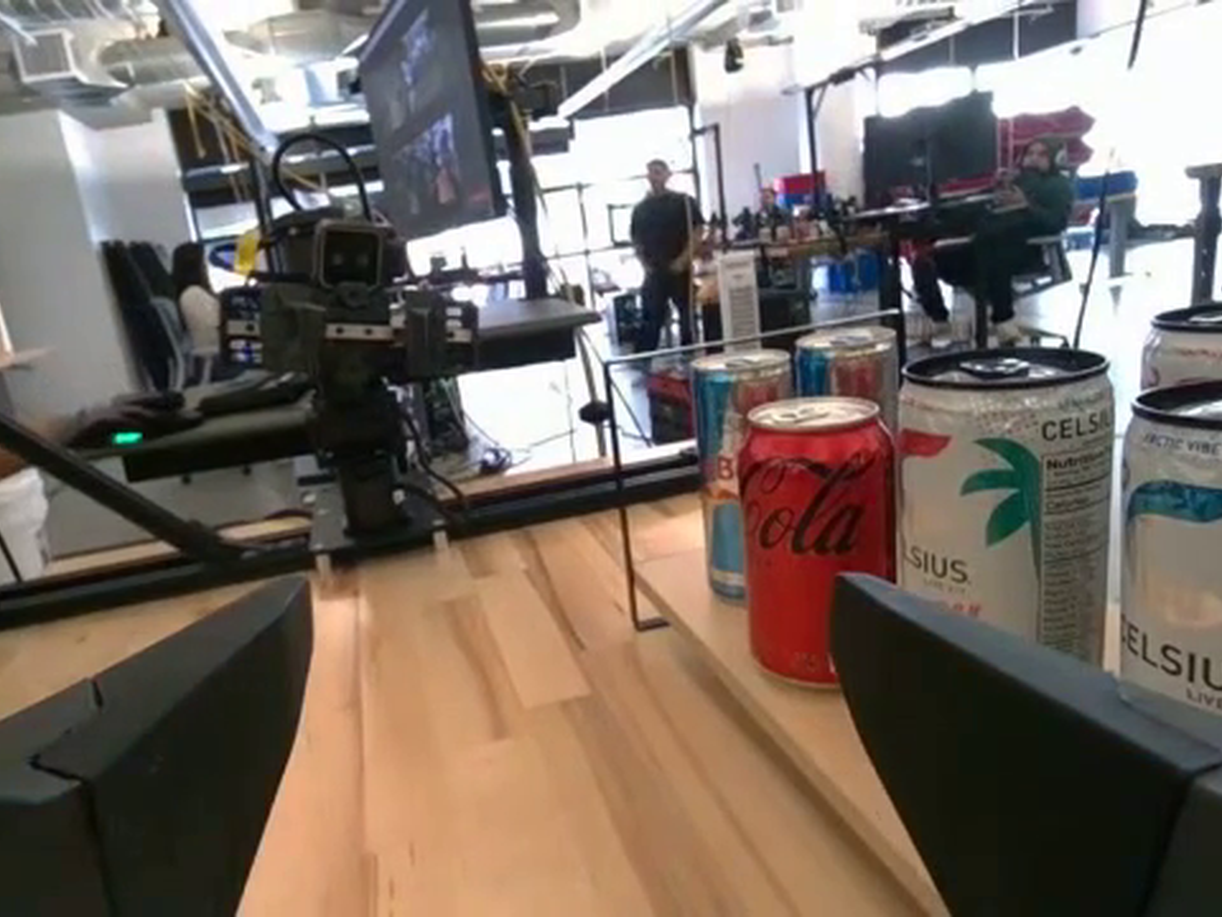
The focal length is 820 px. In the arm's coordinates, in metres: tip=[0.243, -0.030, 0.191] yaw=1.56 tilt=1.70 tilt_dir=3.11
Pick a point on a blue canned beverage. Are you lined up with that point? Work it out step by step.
Blue canned beverage: pixel (739, 380)
Spot straight below the gripper: below the picture
Gap right in the picture: about 0.110 m
Gap up in the picture: about 0.326 m
Picture right, in the arm's axes = (cos(yaw), sin(yaw)) = (cos(1.56), sin(1.56)) = (0.011, 1.000)
Picture up, in the arm's axes = (-sin(yaw), cos(yaw)) = (-1.000, 0.011)
Move = gap right * picture right + gap up * picture up = 0.110 * (0.011, 1.000) + 0.326 * (-1.000, 0.011) = (-0.325, 0.114) m
Goal = tip + move = (0.243, -0.030) + (-0.325, 0.114) = (-0.082, 0.084) m
Distance to move = sqrt((-0.325)^2 + 0.114^2) = 0.344 m
Lined up (within 0.02 m)? 0.344 >= 0.02, so no
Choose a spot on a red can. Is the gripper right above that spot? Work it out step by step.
Red can: pixel (818, 454)
Spot straight below the gripper: below the picture
Gap right in the picture: about 0.114 m
Gap up in the picture: about 0.226 m
Picture right, in the arm's axes = (cos(yaw), sin(yaw)) = (cos(1.56), sin(1.56)) = (0.011, 1.000)
Picture up, in the arm's axes = (-sin(yaw), cos(yaw)) = (-1.000, 0.011)
Move = gap right * picture right + gap up * picture up = 0.114 * (0.011, 1.000) + 0.226 * (-1.000, 0.011) = (-0.225, 0.116) m
Goal = tip + move = (0.243, -0.030) + (-0.225, 0.116) = (0.018, 0.086) m
Distance to move = sqrt((-0.225)^2 + 0.116^2) = 0.253 m
Lined up (within 0.02 m)? 0.253 >= 0.02, so no
